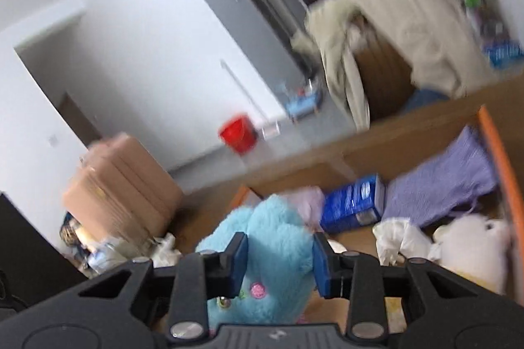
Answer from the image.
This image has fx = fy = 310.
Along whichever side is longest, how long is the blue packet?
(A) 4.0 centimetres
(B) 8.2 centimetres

(B)

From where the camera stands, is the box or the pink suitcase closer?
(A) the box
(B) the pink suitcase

(A)

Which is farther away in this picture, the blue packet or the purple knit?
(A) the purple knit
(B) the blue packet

(B)

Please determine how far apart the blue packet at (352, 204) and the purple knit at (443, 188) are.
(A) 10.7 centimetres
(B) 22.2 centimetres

(A)

